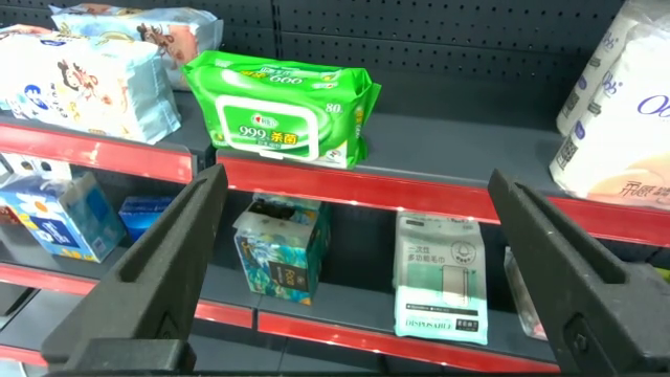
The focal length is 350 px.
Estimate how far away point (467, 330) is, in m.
0.647
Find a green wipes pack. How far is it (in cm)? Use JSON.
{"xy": [283, 105], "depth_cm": 35.2}
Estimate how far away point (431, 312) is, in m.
0.664
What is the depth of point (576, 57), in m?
0.545
